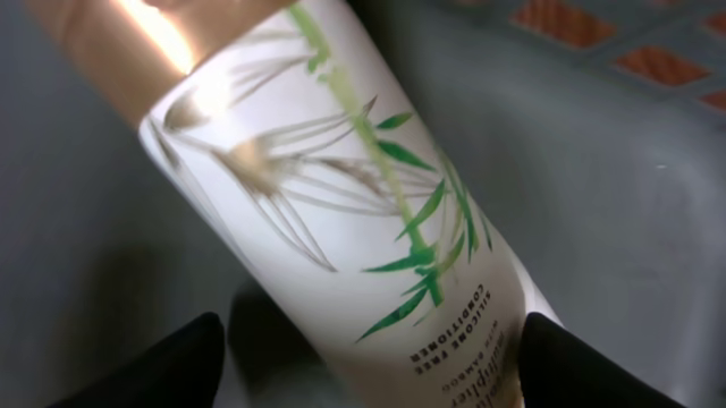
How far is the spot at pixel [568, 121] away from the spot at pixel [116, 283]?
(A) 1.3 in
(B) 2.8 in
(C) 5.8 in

C

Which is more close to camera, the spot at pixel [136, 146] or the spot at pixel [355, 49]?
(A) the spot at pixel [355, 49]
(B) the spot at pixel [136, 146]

A

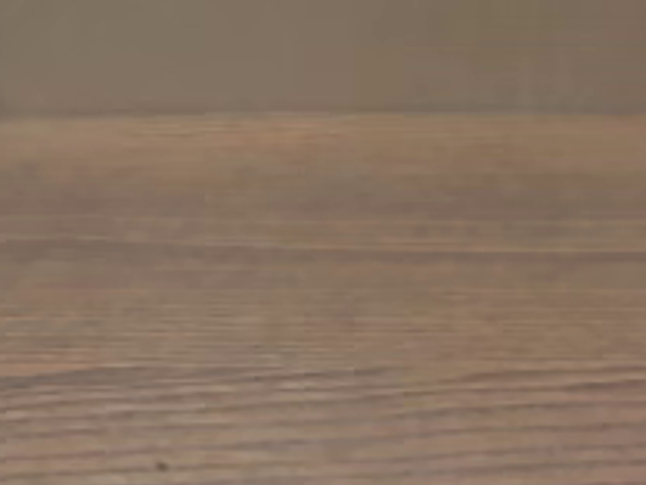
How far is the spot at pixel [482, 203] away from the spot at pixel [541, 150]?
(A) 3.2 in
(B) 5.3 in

A

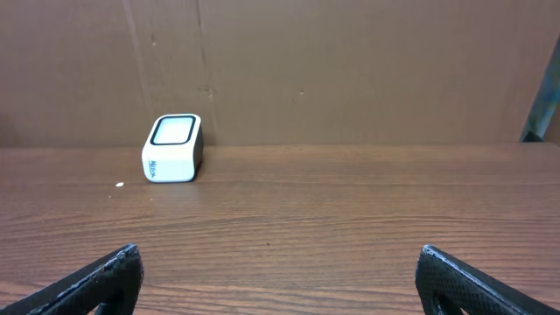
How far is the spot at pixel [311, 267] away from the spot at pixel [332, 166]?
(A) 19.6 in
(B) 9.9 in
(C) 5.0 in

B

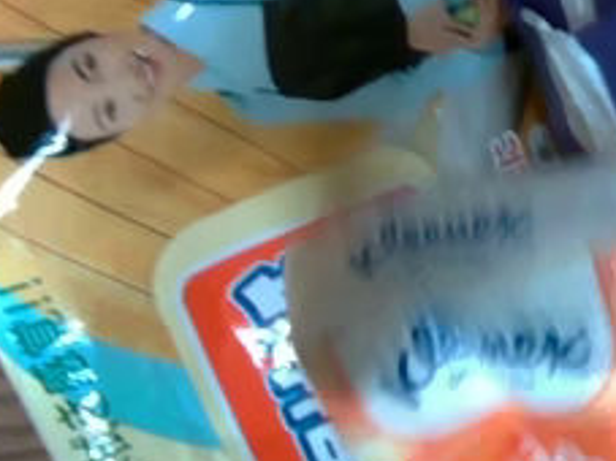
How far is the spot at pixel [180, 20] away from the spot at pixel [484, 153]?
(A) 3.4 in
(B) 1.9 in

B

